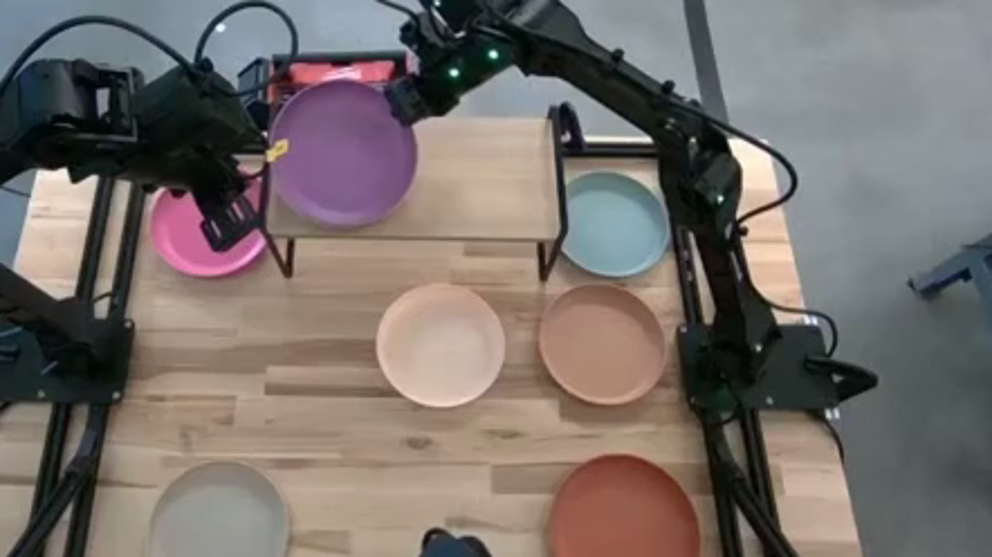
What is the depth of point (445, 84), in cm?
87.2
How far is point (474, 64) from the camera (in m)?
0.84
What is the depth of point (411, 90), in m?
0.85
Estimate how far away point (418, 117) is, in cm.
85.1
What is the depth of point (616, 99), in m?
0.74
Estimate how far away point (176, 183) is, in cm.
66.8
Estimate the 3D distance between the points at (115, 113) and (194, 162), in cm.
10.6
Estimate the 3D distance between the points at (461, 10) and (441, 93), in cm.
11.4
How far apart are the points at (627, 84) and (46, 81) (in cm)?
54.4
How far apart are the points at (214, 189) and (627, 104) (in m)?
0.43
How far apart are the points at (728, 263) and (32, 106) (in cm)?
73.1
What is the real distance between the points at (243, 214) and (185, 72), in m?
0.16
